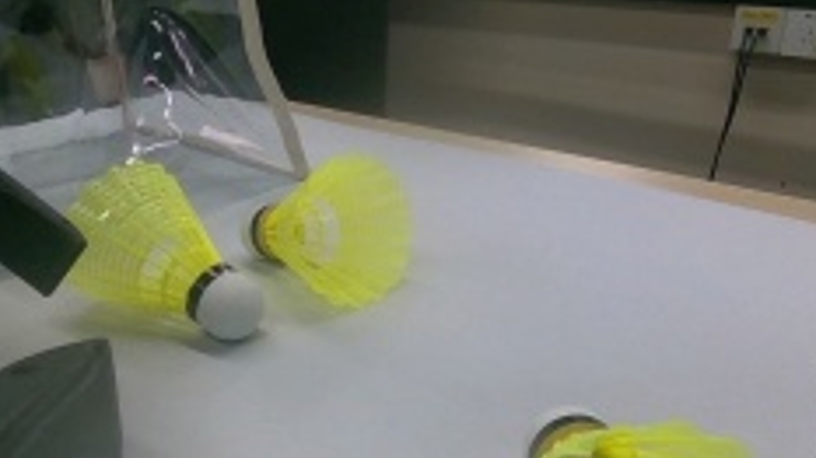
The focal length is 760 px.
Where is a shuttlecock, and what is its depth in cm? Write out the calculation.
Position in the image: (152, 267)
Opposite edges: (89, 183), (191, 320)
Size in pixels = sqrt((191 - 89)**2 + (320 - 183)**2) = 171 px
Real size ~ 6.7 cm
Distance = focal length * real size / size in pixels = 760 * 6.7 / 171 = 29.8 cm
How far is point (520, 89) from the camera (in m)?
1.669
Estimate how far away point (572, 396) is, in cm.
26.3
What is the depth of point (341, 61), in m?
1.199
